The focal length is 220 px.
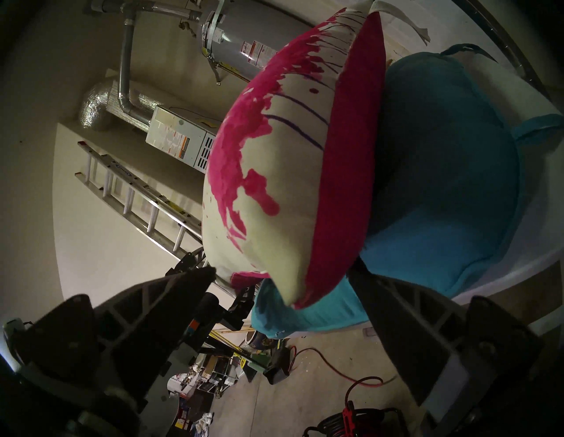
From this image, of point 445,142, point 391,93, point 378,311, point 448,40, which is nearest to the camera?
point 378,311

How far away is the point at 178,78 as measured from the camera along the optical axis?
2.181 metres

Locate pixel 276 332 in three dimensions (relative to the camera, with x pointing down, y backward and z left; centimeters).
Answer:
(19.8, -34.3, 0.5)

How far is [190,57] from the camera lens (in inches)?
81.79

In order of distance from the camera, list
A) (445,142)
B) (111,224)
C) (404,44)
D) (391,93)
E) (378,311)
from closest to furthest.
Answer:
(378,311), (445,142), (391,93), (404,44), (111,224)

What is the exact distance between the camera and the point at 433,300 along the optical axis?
0.068 m

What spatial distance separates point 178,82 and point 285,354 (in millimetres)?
3028

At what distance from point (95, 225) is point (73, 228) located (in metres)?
0.424

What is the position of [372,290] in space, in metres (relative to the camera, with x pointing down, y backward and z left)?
(0.033, -0.088, -0.040)

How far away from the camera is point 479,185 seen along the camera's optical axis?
0.122 m

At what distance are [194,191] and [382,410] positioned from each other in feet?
7.010

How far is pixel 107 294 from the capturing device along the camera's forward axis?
2464 millimetres

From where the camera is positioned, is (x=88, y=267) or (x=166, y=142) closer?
(x=166, y=142)

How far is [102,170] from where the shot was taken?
1.878 m

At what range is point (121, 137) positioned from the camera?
2139mm

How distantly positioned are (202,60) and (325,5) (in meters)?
1.462

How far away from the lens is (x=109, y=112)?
74.81 inches

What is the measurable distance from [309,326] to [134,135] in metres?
2.873

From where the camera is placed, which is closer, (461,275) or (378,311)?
(378,311)

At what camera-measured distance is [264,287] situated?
36.9 centimetres

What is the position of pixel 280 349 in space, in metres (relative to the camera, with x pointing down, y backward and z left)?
(1.315, -1.962, -0.015)

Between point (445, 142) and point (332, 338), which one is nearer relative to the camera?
point (445, 142)

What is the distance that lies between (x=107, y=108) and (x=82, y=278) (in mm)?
2181
